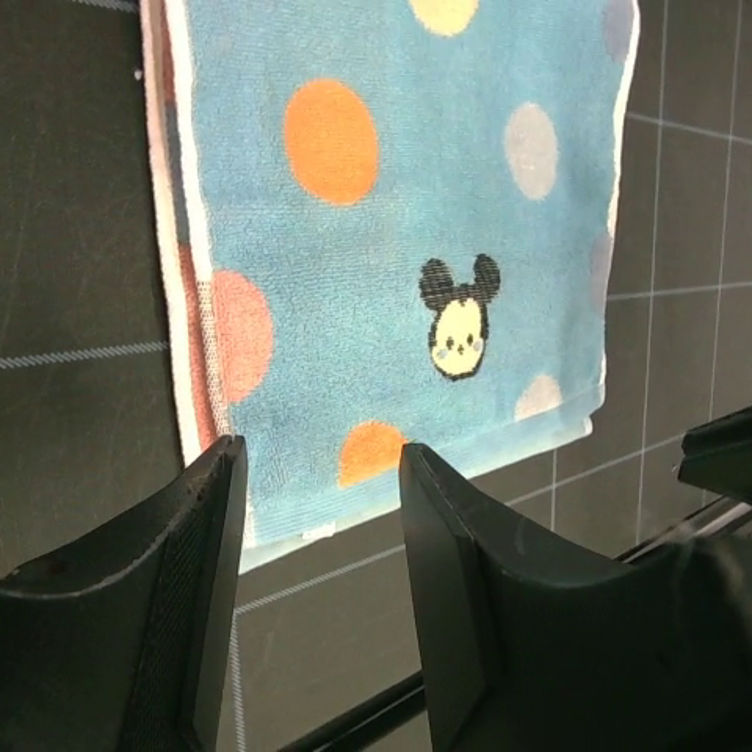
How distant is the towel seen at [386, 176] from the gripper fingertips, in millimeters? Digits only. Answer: 148
